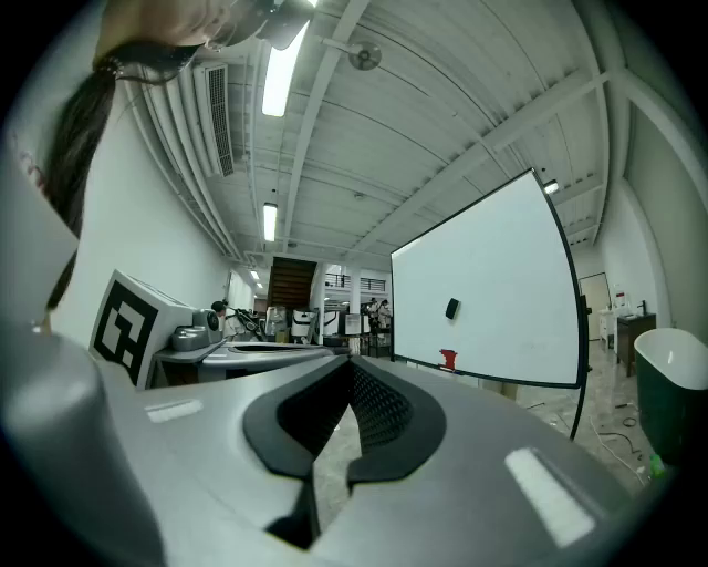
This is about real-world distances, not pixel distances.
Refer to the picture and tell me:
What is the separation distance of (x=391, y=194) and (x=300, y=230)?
1.765m

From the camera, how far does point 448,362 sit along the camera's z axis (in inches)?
28.86

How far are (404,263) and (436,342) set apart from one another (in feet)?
1.856

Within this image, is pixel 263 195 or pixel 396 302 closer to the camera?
pixel 396 302

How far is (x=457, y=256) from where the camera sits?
751 mm

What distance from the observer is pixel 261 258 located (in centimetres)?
379.4

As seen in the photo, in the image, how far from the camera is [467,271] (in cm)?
69.8

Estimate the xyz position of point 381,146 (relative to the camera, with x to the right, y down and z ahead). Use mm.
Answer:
(256, -1319, 1377)

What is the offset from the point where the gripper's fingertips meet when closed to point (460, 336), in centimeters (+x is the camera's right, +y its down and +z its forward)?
(50.9, 20.9, 58.9)

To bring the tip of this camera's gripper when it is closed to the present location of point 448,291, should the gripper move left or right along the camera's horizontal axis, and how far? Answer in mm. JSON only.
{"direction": "right", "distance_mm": 486}

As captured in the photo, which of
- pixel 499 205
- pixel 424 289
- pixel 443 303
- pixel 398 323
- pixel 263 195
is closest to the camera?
pixel 499 205

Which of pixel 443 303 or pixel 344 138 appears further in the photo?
pixel 344 138

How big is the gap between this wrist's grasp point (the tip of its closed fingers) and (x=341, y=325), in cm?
319.3

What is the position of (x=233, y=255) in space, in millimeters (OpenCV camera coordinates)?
(-2663, -563, 3193)

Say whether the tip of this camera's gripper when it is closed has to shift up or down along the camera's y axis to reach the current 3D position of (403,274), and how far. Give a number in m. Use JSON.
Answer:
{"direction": "up", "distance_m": 0.100}

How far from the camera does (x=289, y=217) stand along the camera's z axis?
224.6 cm

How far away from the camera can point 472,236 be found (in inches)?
26.36

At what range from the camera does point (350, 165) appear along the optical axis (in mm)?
1621

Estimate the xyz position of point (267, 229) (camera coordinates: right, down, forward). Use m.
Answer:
(-1.296, -0.753, 2.247)

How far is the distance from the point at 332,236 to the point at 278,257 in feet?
5.573

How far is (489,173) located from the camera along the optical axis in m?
1.418

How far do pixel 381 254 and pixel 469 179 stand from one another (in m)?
2.367

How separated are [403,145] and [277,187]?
5.024ft

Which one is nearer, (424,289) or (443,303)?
(443,303)

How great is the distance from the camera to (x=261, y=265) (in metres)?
4.077

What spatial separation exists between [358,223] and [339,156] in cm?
131.1

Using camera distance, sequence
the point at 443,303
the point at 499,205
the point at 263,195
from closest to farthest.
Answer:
1. the point at 499,205
2. the point at 443,303
3. the point at 263,195
